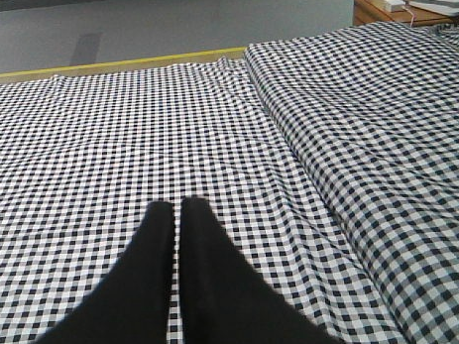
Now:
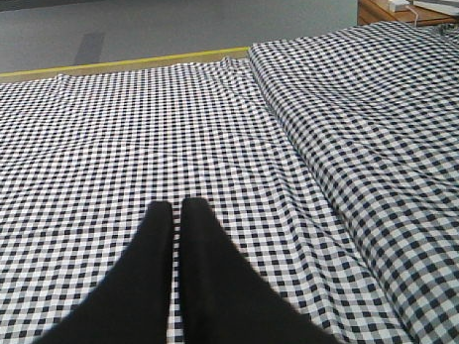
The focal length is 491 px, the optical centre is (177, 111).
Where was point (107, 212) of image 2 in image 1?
[103, 214]
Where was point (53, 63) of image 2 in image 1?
[49, 64]
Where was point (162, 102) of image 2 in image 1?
[158, 103]
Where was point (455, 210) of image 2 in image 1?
[451, 211]
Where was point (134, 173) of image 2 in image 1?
[130, 175]
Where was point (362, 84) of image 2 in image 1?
[358, 85]
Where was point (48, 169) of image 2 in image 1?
[43, 170]
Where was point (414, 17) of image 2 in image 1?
[410, 17]
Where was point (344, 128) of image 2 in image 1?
[340, 129]
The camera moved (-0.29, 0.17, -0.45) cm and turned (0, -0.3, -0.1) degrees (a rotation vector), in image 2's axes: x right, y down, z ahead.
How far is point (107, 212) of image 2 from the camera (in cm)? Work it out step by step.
In image 1: (103, 214)
Lens distortion: small
With the camera's turn undone = (103, 214) rotated by (0, 0.3, 0.1) degrees = (105, 214)
Parallax in x = 105 − 107 = -2 px, too small to triangulate
Depth by eye ≈ 88.3 cm
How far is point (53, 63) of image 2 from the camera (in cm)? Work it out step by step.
In image 1: (49, 64)
Lens distortion: small
With the camera's turn undone = (49, 64) rotated by (0, 0.3, 0.1) degrees = (52, 64)
Parallax in x = 52 − 53 = -1 px, too small to triangulate
Depth by eye ≈ 324.6 cm
